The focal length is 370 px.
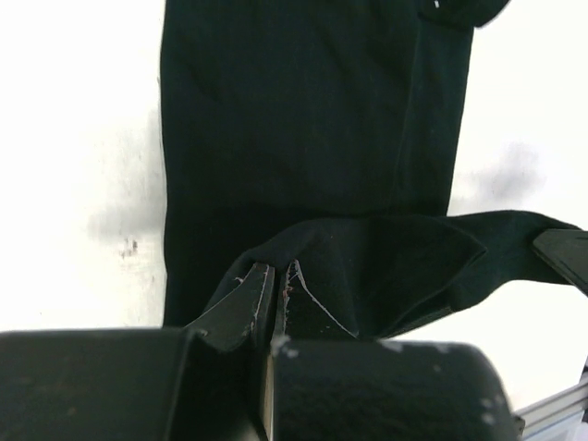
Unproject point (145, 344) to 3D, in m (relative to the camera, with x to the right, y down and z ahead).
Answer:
(-0.013, 0.011, 0.032)

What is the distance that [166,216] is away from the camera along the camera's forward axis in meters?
0.207

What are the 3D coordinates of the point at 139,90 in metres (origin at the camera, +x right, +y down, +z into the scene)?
(-0.080, -0.067, 0.187)

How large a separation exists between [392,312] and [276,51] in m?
0.171

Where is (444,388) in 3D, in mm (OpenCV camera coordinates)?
(13, 14, 30)

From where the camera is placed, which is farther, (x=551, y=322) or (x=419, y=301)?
(x=551, y=322)

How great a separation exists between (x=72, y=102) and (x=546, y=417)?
70.3 cm

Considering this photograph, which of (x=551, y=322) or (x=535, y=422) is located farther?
(x=535, y=422)

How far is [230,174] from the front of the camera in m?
0.211

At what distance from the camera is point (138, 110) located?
189mm

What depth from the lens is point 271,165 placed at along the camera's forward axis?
221 mm

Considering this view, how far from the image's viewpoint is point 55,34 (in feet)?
0.543

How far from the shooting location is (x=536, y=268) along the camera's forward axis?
220 millimetres

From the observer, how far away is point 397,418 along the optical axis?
29 mm

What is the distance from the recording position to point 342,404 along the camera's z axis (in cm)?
2.9

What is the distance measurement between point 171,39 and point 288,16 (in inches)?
2.63

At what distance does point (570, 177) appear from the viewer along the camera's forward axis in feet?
1.299

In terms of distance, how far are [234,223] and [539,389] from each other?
527 millimetres

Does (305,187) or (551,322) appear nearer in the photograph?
(305,187)

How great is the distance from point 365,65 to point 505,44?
0.151 metres

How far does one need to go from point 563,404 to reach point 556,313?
0.203m

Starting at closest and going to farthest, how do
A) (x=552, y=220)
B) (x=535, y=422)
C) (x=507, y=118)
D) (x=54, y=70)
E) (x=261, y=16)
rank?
(x=54, y=70) < (x=261, y=16) < (x=552, y=220) < (x=507, y=118) < (x=535, y=422)

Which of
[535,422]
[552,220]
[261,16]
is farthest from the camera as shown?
[535,422]
